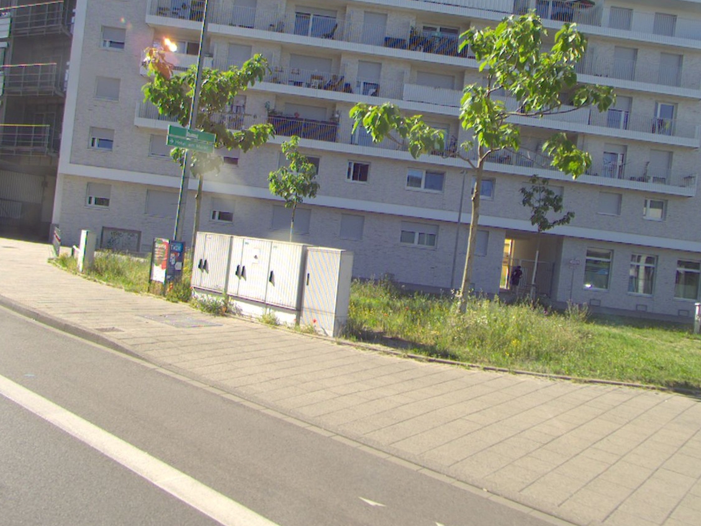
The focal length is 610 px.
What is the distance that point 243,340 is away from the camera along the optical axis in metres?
9.00

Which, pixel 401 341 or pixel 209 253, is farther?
pixel 209 253

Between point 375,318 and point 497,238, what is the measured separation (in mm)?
24806

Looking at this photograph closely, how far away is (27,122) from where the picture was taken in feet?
123

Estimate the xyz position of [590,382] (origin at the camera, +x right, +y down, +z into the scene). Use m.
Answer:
(3.32, 1.59, 8.45)

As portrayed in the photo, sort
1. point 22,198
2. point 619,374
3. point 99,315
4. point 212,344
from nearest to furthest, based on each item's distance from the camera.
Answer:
point 212,344, point 619,374, point 99,315, point 22,198

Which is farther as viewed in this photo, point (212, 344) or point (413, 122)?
point (413, 122)

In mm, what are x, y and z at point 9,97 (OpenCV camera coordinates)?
(-19436, -9091, 34971)

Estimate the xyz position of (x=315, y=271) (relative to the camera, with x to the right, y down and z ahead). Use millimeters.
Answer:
(-586, 138, 10156)

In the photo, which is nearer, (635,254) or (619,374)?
(619,374)

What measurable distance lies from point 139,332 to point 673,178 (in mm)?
35154

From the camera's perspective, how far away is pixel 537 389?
7730 mm

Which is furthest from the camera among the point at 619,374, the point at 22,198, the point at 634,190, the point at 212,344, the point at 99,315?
the point at 22,198

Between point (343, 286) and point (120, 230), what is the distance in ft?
93.5

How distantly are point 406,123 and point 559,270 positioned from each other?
90.3 ft

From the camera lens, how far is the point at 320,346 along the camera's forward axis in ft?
30.0

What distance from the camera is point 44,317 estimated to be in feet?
30.8

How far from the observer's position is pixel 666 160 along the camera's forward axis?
35839 millimetres

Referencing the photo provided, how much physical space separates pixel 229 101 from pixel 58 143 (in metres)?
22.7

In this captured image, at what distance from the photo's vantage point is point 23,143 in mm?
34173

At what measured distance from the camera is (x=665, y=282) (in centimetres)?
3628

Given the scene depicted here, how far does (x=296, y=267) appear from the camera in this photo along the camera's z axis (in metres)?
10.4

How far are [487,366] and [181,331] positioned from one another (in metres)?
4.57
